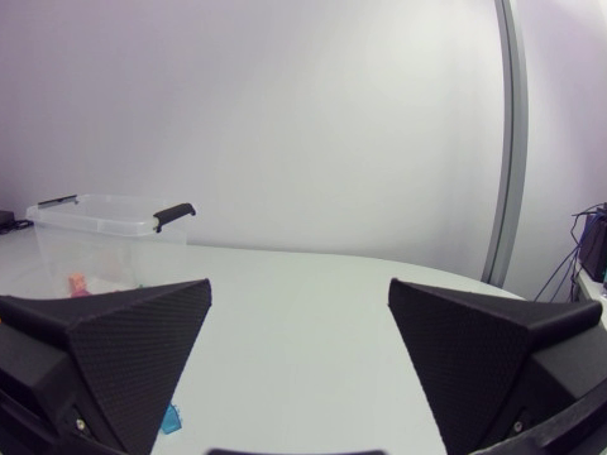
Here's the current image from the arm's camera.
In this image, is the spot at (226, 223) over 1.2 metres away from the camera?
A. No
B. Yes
A.
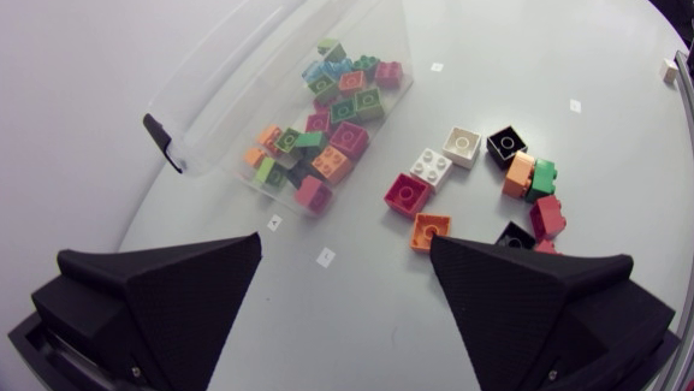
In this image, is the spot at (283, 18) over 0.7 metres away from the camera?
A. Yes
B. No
B.
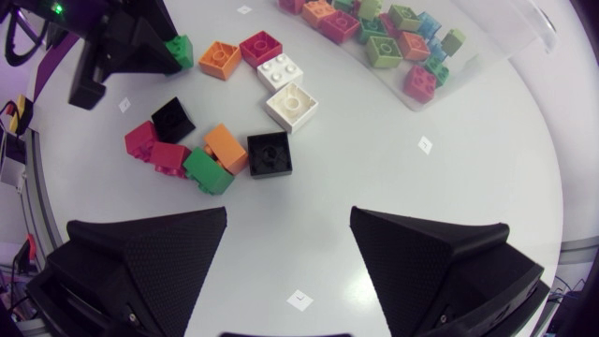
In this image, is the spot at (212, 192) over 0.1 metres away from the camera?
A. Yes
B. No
A.
